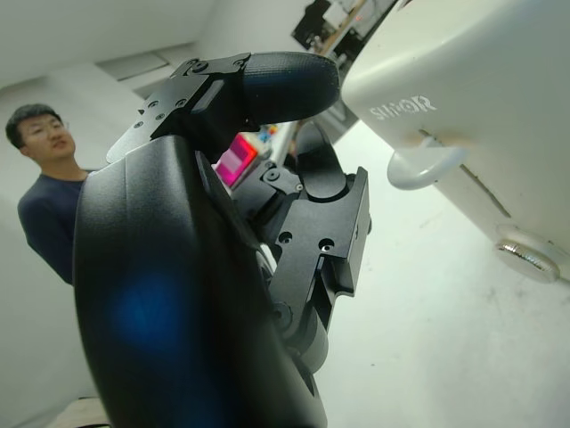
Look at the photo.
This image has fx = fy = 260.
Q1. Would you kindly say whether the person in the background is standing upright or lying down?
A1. The person appears to be standing upright.

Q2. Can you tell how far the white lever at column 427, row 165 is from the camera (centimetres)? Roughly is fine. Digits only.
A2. 11

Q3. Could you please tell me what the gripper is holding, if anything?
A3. The gripper does not appear to be holding anything.

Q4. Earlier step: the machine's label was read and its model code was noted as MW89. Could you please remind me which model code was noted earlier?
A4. MW89

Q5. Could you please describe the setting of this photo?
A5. An indoor room with white walls

